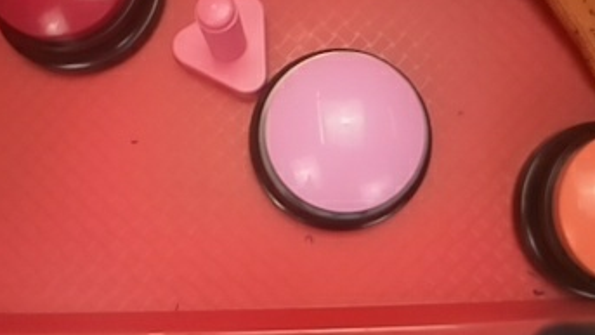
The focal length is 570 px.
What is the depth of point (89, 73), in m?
0.28
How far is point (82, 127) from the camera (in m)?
0.28
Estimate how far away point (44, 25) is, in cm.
25.0
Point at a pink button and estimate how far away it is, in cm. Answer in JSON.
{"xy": [342, 137], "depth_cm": 25.0}
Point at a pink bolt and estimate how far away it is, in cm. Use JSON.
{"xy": [219, 16], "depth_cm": 22.8}
